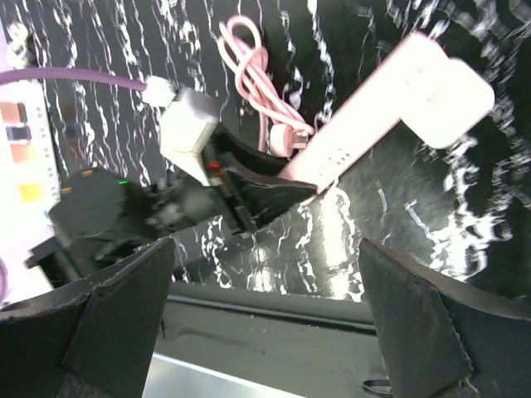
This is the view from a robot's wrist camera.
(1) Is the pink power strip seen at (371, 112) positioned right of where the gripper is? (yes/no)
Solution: yes
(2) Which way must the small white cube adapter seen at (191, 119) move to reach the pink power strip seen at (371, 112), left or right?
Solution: right
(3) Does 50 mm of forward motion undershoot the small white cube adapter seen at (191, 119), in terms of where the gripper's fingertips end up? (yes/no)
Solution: yes
